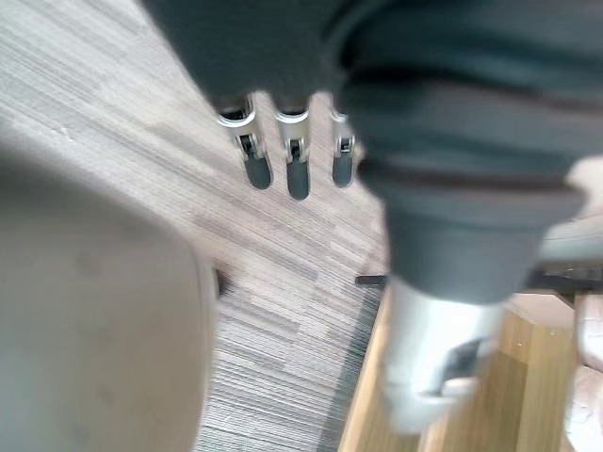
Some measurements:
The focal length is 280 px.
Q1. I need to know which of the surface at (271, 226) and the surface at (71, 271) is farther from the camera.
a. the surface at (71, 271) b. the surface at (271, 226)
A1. b. the surface at (271, 226)

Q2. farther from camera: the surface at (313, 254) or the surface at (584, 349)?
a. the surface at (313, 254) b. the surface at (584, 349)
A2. a. the surface at (313, 254)

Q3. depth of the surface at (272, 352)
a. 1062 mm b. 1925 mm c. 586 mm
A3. c. 586 mm

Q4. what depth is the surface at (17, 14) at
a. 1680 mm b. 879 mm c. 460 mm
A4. c. 460 mm

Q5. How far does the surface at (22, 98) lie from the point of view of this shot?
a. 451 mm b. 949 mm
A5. a. 451 mm

